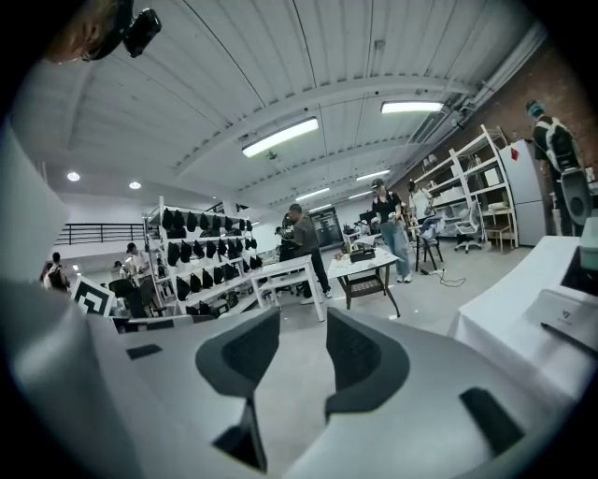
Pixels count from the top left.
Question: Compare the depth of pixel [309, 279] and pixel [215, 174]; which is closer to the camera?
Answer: pixel [309, 279]

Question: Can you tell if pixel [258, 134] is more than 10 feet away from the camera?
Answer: no

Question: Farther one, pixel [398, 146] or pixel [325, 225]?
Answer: pixel [325, 225]

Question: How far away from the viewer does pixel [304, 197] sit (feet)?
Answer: 16.6 feet

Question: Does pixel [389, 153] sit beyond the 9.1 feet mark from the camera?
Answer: yes

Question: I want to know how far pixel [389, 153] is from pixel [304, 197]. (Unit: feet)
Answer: 10.7 feet

